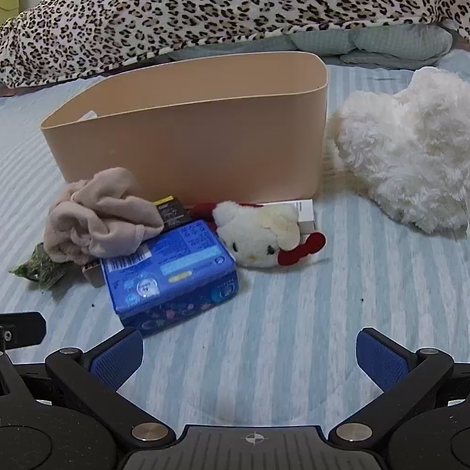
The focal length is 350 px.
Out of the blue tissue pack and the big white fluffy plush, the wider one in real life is the big white fluffy plush.
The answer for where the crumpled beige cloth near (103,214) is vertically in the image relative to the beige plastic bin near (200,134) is down.
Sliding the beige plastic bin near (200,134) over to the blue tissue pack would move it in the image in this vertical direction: down.
